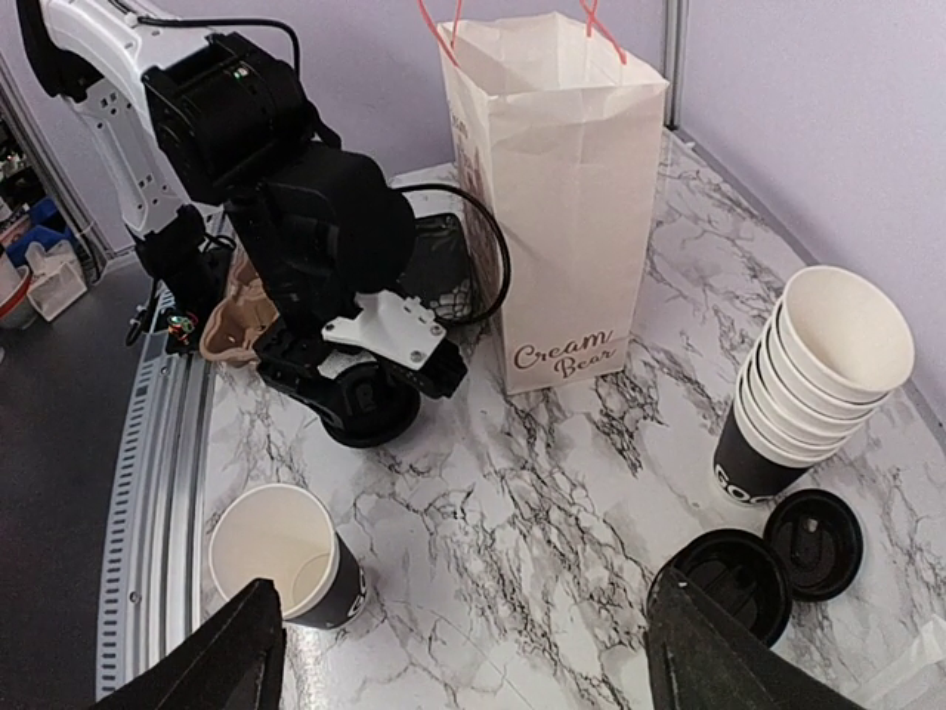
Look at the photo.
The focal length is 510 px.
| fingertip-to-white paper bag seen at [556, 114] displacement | Right by 0.05 m / up by 0.09 m / forward by 0.24 m |
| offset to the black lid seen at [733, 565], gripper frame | Right by 0.18 m / down by 0.17 m / forward by 0.13 m |
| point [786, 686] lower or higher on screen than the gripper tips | Lower |
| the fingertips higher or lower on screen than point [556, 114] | Lower |
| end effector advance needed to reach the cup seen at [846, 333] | 0.16 m |
